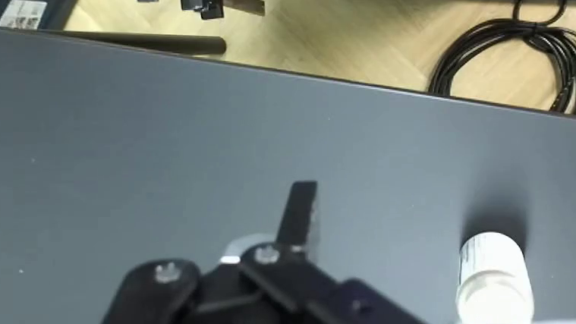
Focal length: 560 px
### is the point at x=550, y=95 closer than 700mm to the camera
No.

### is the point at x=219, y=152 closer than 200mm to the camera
No.

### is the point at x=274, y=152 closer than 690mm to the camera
Yes.

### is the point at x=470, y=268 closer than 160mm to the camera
No.

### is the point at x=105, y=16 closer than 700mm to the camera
No.

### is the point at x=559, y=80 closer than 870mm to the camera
No.

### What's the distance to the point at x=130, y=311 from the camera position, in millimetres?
102

